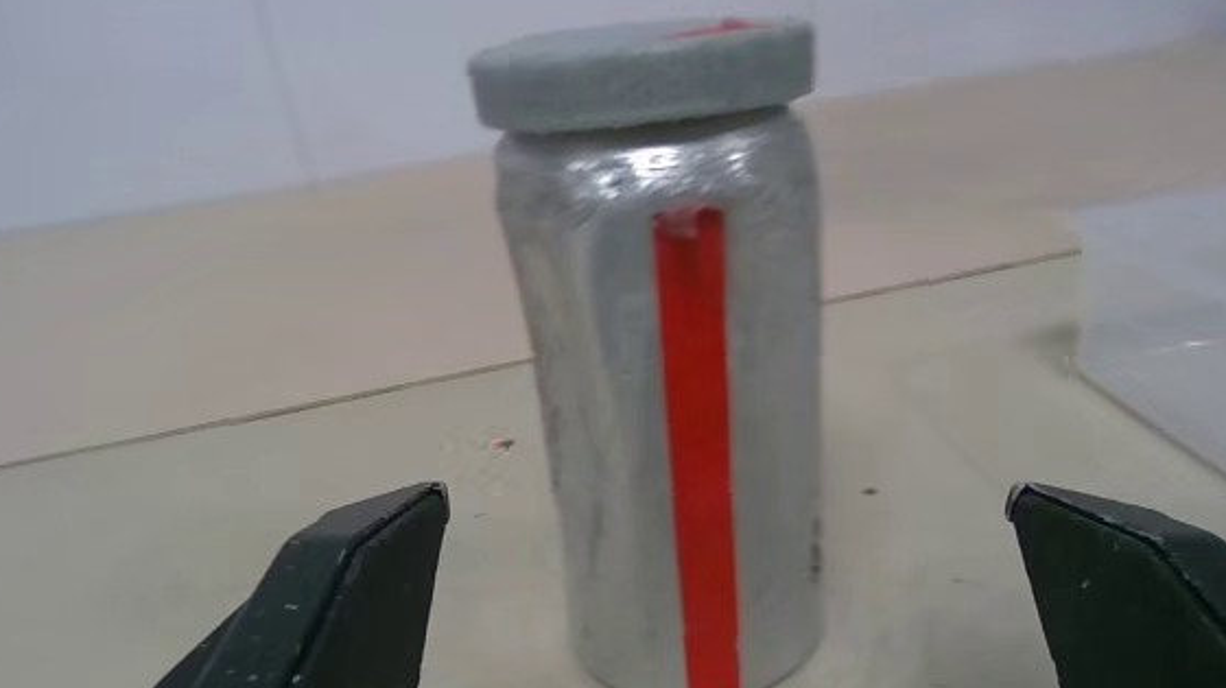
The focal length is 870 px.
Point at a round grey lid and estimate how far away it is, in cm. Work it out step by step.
Position in the image: (665, 68)
Opposite edges: (474, 89), (812, 57)
Size in the image = √((812 - 474)² + (89 - 57)²) = 340 px
Real size ≈ 4.5 cm
Distance = focal length × real size / size in the image = 870 × 4.5 / 340 = 11.5 cm
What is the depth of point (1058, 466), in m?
0.208
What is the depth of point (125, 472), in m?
0.247
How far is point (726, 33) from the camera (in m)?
0.109
